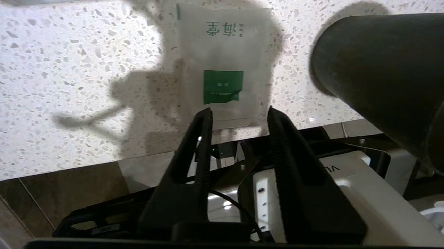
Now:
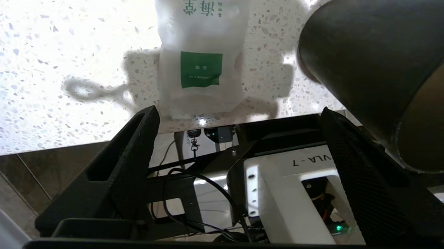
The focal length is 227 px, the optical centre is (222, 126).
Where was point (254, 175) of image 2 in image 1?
[264, 189]
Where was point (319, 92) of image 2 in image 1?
[330, 104]
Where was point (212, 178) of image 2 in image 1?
[224, 193]
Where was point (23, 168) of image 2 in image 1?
[23, 192]
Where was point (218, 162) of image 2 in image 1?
[227, 177]
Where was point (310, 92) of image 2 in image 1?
[322, 104]
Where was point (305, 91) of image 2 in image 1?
[317, 104]
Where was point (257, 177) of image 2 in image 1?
[267, 191]
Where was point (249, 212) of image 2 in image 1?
[260, 227]
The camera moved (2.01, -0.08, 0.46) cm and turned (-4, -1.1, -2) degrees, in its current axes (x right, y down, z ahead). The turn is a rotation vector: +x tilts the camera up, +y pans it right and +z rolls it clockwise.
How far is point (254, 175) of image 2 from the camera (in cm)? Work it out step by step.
Match in image 1: (264, 189)
Lens distortion: small
With the camera's turn undone = (264, 189) rotated by (4, 1.1, 2) degrees = (266, 174)
Parallax in x = 266 - 254 = 12 px
Pixels from centre = 266 - 222 = 44 px
Depth = (focal length * move right - pixels from centre * move ahead) / parallax = (227 * 2.01 - 44 * 0.46) / 12 = (456.27 - 20.24) / 12 = 436.03 / 12 = 36.3 cm
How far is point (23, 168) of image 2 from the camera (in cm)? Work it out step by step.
Match in image 1: (23, 192)
Lens distortion: small
With the camera's turn undone = (23, 192) rotated by (4, 1.1, 2) degrees = (32, 168)
Parallax in x = 32 - 23 = 9 px, too small to triangulate
Estimated depth ~ 61.2 cm
